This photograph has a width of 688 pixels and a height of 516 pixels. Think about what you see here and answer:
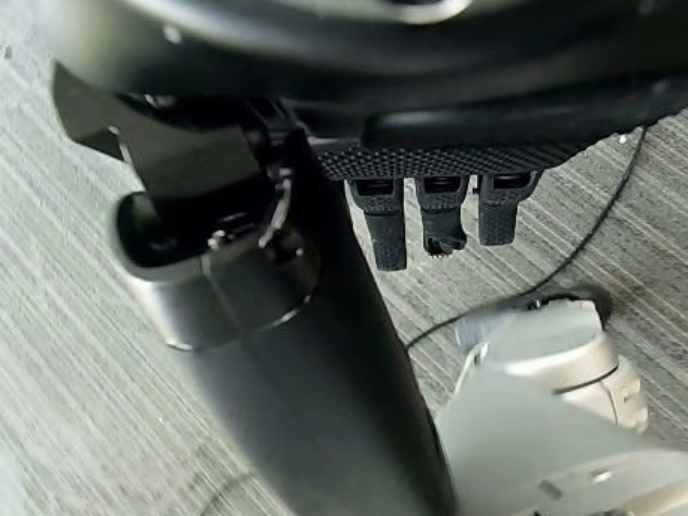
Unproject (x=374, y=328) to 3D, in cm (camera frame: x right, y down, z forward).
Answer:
(0.5, 1.3, 7.9)

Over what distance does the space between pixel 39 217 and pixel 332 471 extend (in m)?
1.091

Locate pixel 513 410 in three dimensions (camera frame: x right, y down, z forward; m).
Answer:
(0.085, 0.077, 0.214)

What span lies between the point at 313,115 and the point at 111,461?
3.204 feet

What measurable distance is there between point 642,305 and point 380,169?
2.030ft

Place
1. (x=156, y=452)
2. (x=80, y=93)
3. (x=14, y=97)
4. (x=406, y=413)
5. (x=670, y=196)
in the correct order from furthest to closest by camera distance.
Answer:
(x=14, y=97), (x=156, y=452), (x=670, y=196), (x=406, y=413), (x=80, y=93)

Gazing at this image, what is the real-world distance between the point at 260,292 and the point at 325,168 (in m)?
0.025

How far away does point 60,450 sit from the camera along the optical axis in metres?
0.897

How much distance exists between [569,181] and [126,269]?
2.122ft

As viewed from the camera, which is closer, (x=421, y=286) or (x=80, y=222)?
(x=421, y=286)

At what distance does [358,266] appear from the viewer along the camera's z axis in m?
0.078

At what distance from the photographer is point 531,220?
24.38 inches

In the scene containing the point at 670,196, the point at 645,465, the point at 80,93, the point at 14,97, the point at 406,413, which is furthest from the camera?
the point at 14,97

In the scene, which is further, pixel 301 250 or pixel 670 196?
pixel 670 196

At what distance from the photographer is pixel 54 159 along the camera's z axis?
0.988 meters

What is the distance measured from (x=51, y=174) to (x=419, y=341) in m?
0.814

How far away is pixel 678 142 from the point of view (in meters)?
0.563

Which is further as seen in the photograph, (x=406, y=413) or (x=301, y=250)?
(x=406, y=413)

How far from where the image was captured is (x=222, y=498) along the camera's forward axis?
75.6cm

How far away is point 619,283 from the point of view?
1.873 ft

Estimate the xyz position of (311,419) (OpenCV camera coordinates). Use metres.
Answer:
(-0.006, 0.028, 0.076)

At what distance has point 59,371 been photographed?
0.921 meters

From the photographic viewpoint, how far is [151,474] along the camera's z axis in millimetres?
813
